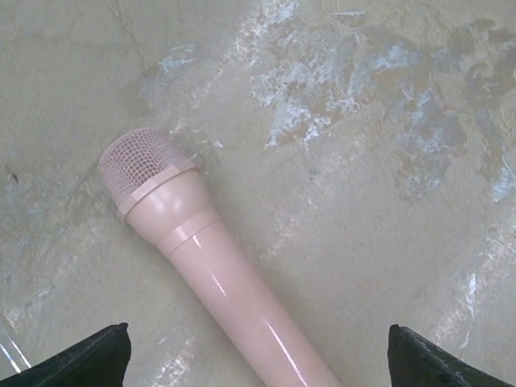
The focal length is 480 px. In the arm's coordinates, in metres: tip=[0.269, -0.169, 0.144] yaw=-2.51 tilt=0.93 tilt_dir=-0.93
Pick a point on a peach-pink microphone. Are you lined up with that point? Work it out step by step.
Peach-pink microphone: pixel (157, 187)
Going straight down, the gripper lands at: (266, 322)
Error right in the picture ≈ -0.054 m
Error up in the picture ≈ 0.065 m
Picture right, in the arm's axes = (cos(yaw), sin(yaw)) = (cos(-2.51), sin(-2.51)) = (-0.807, -0.590)
Picture up, in the arm's axes = (-sin(yaw), cos(yaw)) = (0.590, -0.807)
Move = error right × picture right + error up × picture up = -0.054 × (-0.807, -0.590) + 0.065 × (0.590, -0.807) = (0.082, -0.021) m
New position = tip + move = (0.269, -0.169) + (0.082, -0.021) = (0.351, -0.190) m
Length of the move = √(0.082² + (-0.021)²) = 0.085 m
Lined up (within 0.02 m)? 0.085 ≥ 0.02, so no
